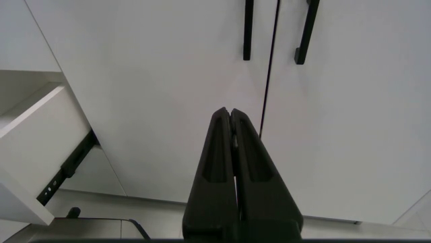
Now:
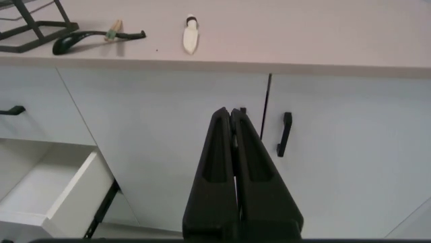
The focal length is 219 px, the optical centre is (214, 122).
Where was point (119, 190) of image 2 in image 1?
[97, 144]
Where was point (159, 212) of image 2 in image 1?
[148, 175]
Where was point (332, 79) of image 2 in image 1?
out of view
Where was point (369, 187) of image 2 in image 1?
[413, 122]
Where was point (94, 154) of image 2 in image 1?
[61, 88]
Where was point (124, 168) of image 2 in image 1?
[99, 107]
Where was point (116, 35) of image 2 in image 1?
out of view
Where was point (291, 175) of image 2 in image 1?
[312, 105]
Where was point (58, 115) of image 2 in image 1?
[4, 21]
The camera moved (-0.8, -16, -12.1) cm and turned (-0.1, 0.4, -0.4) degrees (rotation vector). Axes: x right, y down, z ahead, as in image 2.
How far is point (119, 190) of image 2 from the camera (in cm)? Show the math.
Same point in image 1: (97, 144)
Lens distortion: small
Corrected for the turn = (97, 144) rotated by (0.1, -0.4, 0.4) degrees = (95, 143)
Disparity in y = 143 − 190 = -47 px
Pixels from centre = 143 − 122 = 21 px
Depth = (focal length × move down − pixels from centre × move ahead) / disparity = (219 × (-16) − 21 × (-12.1)) / (-47) = (-3504 − (-254.1)) / (-47) = -3249.9 / (-47) = 69.1 cm
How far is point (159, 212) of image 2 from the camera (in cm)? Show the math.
Same point in image 1: (148, 175)
Lens distortion: small
Corrected for the turn = (148, 175) rotated by (0.1, -0.4, 0.4) degrees = (146, 174)
Disparity in y = 174 − 212 = -38 px
Pixels from centre = 174 − 122 = 52 px
Depth = (focal length × move down − pixels from centre × move ahead) / disparity = (219 × (-16) − 52 × (-12.1)) / (-38) = (-3504 − (-629.2)) / (-38) = -2874.8 / (-38) = 75.7 cm
